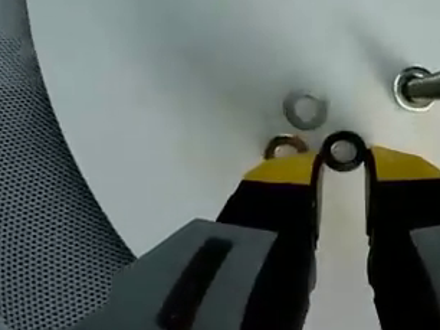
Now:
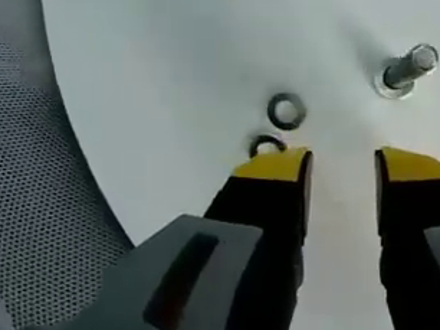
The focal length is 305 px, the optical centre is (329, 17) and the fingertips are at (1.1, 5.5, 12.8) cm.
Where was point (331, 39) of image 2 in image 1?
[343, 35]
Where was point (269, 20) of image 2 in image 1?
[279, 8]
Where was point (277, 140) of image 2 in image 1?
[296, 141]
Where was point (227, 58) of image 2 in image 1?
[233, 52]
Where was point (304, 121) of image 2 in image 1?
[325, 120]
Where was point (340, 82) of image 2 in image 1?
[355, 85]
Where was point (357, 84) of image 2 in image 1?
[375, 90]
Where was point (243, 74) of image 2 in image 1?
[251, 71]
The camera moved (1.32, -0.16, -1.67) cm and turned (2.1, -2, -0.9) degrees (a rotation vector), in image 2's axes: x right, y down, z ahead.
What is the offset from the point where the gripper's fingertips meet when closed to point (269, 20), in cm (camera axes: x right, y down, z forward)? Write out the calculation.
Match in image 1: (279, 8)
Lens distortion: small
Without the rotation = (279, 8) rotated by (-2.1, 2, 0.9) degrees = (290, 19)
Disparity in x = 290 - 269 = 21 px
Pixels from centre = 290 - 329 = -39 px
Depth = (focal length × move right - pixels from centre × move ahead) / disparity = (305 × 1.32 - (-39) × (-1.67)) / 21 = (402.6 - 65.13) / 21 = 337.47 / 21 = 16.1 cm
Right of the camera = (x - centre x) × depth / focal length = (269 - 329) × 16.1 / 305 = -3.2 cm
Down from the camera = (y - centre y) × depth / focal length = (20 - 17) × 16.1 / 305 = 0.2 cm
Offset = (right, down, depth) - fingertips = (-3.2, 0.2, 16.1) - (1.1, 5.5, 12.8) = (-4.3, -5.3, 3.3) cm
Is that point where the fingertips would close? no
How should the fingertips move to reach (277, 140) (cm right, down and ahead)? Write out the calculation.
Match in image 1: (296, 141)
Lens distortion: significant, but it mostly cancels in the depth
Without the rotation = (296, 141) rotated by (-2.1, 2, 0.9) degrees = (304, 153)
Disparity in x = 304 - 277 = 27 px
Pixels from centre = 304 - 329 = -25 px
Depth = (focal length × move right - pixels from centre × move ahead) / disparity = (305 × 1.32 - (-25) × (-1.67)) / 27 = (402.6 - 41.75) / 27 = 360.85 / 27 = 13.4 cm
Right of the camera ≈ -2.4 cm
Down from the camera ≈ 5.8 cm
Offset = (right, down, depth) - fingertips = (-2.4, 5.8, 13.4) - (1.1, 5.5, 12.8) = (-3.5, 0.3, 0.6) cm
Is that point where the fingertips would close? maybe
